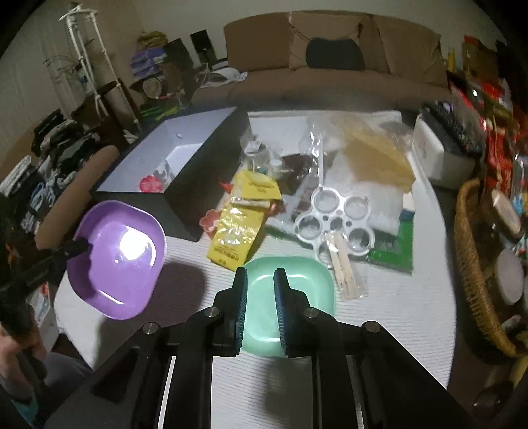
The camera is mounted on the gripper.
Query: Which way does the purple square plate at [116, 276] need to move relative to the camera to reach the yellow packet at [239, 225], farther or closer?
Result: Farther.
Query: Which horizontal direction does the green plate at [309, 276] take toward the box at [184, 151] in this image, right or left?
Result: Left.
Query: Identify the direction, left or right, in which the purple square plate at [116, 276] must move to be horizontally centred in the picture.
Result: Right.
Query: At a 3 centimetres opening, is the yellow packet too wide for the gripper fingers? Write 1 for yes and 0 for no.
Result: 1
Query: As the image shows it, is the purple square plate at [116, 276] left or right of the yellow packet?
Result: Left.
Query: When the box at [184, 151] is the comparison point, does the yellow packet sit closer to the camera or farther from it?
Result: Closer.
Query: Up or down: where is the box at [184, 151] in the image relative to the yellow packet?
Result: Up.
